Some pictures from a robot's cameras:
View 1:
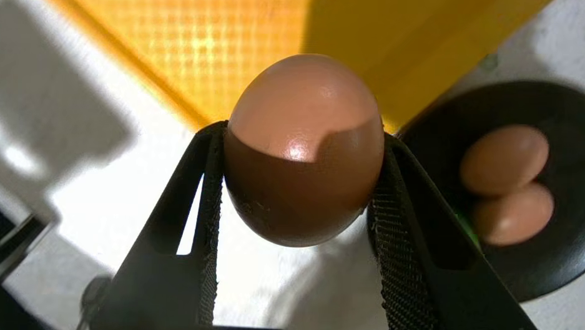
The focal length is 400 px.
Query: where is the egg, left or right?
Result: right
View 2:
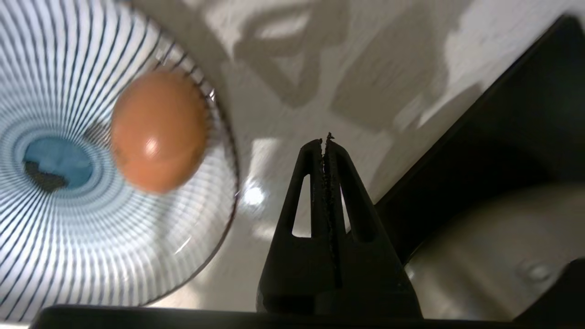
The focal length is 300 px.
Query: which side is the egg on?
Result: left
